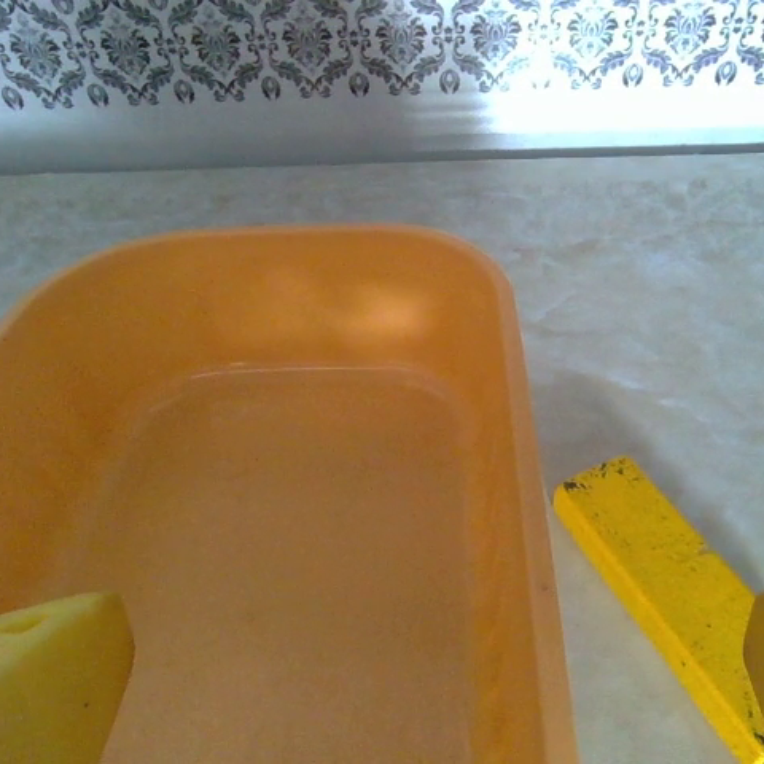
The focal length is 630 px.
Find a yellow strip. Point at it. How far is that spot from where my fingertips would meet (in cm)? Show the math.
Where the fingertips would meet: at (440, 625), depth ≈ 9.3 cm
Yellow strip: at (661, 557), depth ≈ 18.4 cm
Ahead = object depth - fingertip depth = 18.4 - 9.3 = 9.1 cm
Right of the fingertips ≈ 6.6 cm
Down from the fingertips ≈ 1.5 cm
Total distance = √(ahead² + right² + down²) = √(9.1² + 6.6² + 1.5²) = 11.3 cm
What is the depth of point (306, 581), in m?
0.196
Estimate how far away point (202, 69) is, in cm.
40.7
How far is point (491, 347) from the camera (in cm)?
19.8
